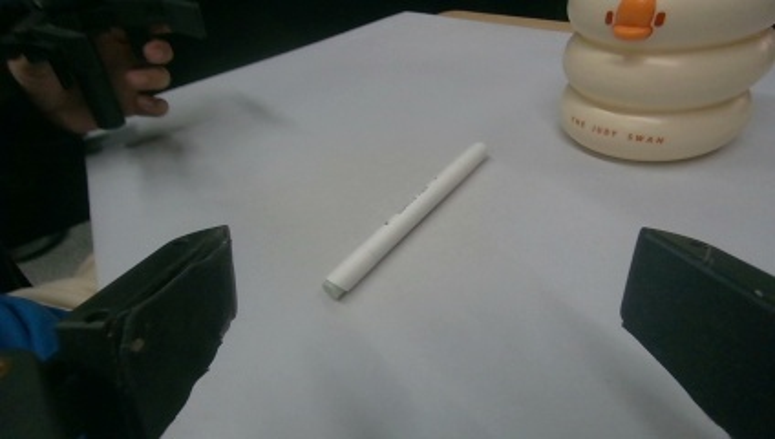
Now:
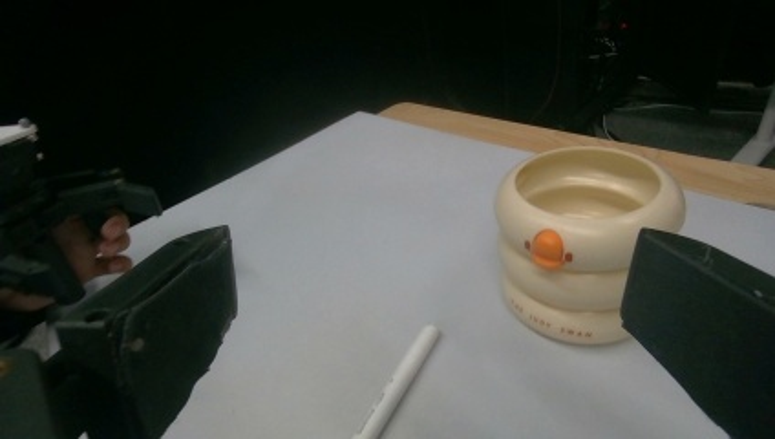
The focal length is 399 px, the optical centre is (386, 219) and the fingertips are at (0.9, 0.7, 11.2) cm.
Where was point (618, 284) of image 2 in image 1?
[715, 67]
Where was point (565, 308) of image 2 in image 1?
[639, 109]
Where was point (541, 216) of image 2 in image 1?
out of view
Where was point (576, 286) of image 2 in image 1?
[661, 71]
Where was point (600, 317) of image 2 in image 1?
[682, 118]
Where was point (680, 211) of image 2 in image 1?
out of view
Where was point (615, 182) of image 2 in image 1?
out of view
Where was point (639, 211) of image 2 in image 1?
out of view
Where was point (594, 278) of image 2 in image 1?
[686, 61]
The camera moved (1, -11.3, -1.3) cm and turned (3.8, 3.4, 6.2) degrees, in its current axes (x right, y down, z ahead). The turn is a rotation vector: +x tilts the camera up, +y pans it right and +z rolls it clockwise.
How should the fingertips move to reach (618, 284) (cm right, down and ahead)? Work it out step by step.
Match in image 1: (715, 67)
Lens distortion: small
Corrected for the turn = (715, 67) rotated by (-3.8, -3.4, -6.2) degrees = (654, 72)
Parallax in y = 72 - 284 = -212 px
Pixels from centre = 72 - 219 = -147 px
Depth = (focal length * move down - pixels from centre * move ahead) / parallax = (399 * (-11.3) - (-147) * (-1.3)) / (-212) = (-4508.7 - 191.1) / (-212) = -4699.8 / (-212) = 22.2 cm
Right of the camera = (x - centre x) * depth / focal length = (618 - 386) * 22.2 / 399 = 12.9 cm
Down from the camera = (y - centre y) * depth / focal length = (284 - 219) * 22.2 / 399 = 3.6 cm
From the fingertips = (right, down, depth) - fingertips = (12.9, 3.6, 22.2) - (0.9, 0.7, 11.2) = (12.0, 2.9, 11.0) cm
Between the fingers? no
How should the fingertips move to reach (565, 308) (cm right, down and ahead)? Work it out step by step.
Match in image 1: (639, 109)
Lens distortion: small
Corrected for the turn = (639, 109) rotated by (-3.8, -3.4, -6.2) degrees = (592, 116)
Parallax in y = 116 - 308 = -192 px
Pixels from centre = 116 - 219 = -103 px
Depth = (focal length * move down - pixels from centre * move ahead) / parallax = (399 * (-11.3) - (-103) * (-1.3)) / (-192) = (-4508.7 - 133.9) / (-192) = -4642.6 / (-192) = 24.2 cm
Right of the camera = (x - centre x) * depth / focal length = (565 - 386) * 24.2 / 399 = 10.9 cm
Down from the camera = (y - centre y) * depth / focal length = (308 - 219) * 24.2 / 399 = 5.4 cm
From the fingertips = (right, down, depth) - fingertips = (10.9, 5.4, 24.2) - (0.9, 0.7, 11.2) = (10.0, 4.7, 13.0) cm
Between the fingers? no
